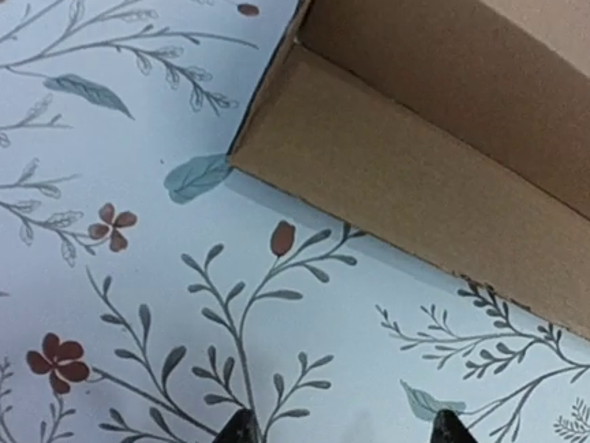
Which of pixel (567, 380) or pixel (500, 63) is the shorter distance from the camera? Answer in a sentence.
Answer:
Comparing pixel (567, 380) with pixel (500, 63), the nearer to the camera is pixel (500, 63).
Let me know the depth of pixel (541, 265). Answer in a sentence.
Answer:
The distance between the camera and pixel (541, 265) comes out to 15.8 cm.
What's the z-distance of pixel (273, 420) from the camera? Answer in a sentence.
Answer:
Pixel (273, 420) is at a depth of 13.9 cm.
From pixel (541, 265), how far is pixel (567, 380)? Answer in a sentence.
Answer:
distance from pixel (541, 265) to pixel (567, 380) is roughly 5.4 cm
depth of pixel (268, 413)
Answer in a sentence.
Answer:
The camera depth at pixel (268, 413) is 13.9 cm.
